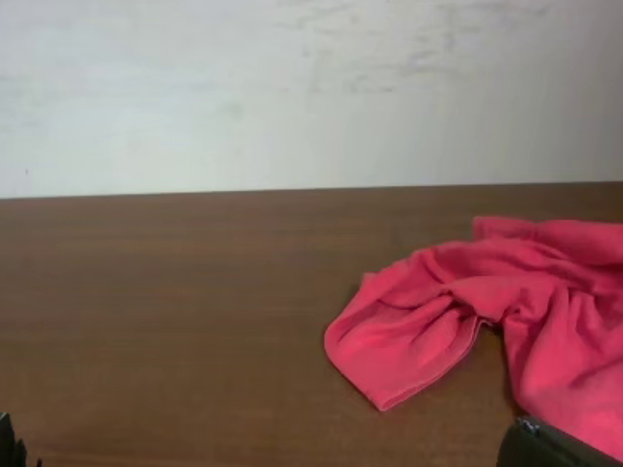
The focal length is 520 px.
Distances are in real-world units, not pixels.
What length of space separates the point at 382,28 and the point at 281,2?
0.350 ft

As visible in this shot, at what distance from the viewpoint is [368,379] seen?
0.341 meters

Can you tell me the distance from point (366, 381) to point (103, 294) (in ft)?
0.788

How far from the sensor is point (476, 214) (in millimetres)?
561

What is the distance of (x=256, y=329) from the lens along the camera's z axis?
392 mm

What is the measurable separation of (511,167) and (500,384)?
1.141 ft

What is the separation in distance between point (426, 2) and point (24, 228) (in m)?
0.486

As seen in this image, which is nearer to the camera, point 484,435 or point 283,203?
point 484,435

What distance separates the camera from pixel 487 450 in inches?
11.68

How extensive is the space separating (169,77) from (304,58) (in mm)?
148

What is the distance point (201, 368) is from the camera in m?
0.353

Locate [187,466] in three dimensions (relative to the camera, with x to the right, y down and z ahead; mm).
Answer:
(-70, 131, 282)

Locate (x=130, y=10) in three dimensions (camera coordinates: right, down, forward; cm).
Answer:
(-18.8, -23.2, 53.1)

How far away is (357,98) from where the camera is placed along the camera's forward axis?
1.909ft

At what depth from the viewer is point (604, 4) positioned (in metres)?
0.548

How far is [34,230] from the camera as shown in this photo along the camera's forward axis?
543 millimetres

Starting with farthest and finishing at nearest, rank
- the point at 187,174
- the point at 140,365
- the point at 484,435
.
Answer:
the point at 187,174
the point at 140,365
the point at 484,435

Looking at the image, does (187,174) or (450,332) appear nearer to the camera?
(450,332)

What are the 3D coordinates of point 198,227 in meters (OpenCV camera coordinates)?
(-0.121, -0.007, 0.544)

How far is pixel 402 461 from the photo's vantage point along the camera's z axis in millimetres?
289

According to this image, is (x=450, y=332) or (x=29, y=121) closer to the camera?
(x=450, y=332)

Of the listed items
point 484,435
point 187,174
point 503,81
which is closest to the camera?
point 484,435

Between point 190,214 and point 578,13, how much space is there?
44.5cm
